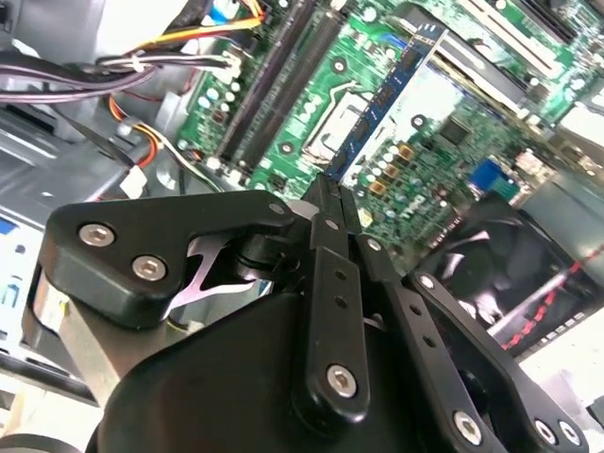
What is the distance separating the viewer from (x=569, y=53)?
260mm

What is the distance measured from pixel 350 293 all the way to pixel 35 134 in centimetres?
32.1

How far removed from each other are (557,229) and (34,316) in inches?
11.00

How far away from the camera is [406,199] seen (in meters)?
0.323

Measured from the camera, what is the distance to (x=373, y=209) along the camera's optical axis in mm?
333

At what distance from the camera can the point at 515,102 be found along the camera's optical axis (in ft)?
0.700

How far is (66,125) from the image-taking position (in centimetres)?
30.5

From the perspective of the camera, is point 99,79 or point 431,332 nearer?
point 431,332

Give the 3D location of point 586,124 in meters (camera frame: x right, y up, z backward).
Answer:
(0.202, 0.070, -0.262)

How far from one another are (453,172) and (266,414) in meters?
0.293

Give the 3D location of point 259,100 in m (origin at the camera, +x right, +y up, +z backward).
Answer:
(-0.031, 0.092, -0.279)

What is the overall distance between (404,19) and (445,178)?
153 millimetres

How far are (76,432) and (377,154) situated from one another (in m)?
0.453

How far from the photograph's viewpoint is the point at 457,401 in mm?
71

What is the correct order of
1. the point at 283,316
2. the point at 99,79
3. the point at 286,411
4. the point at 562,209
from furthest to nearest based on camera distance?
the point at 562,209
the point at 99,79
the point at 283,316
the point at 286,411

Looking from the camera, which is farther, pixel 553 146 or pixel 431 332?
pixel 553 146

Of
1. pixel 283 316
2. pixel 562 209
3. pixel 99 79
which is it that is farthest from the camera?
pixel 562 209

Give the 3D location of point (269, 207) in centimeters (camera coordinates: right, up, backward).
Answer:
(-1.0, 0.5, -11.7)

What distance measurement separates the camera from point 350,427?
6.2 cm

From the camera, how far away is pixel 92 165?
232 mm

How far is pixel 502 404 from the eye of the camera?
8.8 centimetres

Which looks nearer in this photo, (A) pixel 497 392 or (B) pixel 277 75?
(A) pixel 497 392

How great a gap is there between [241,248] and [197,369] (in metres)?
0.052
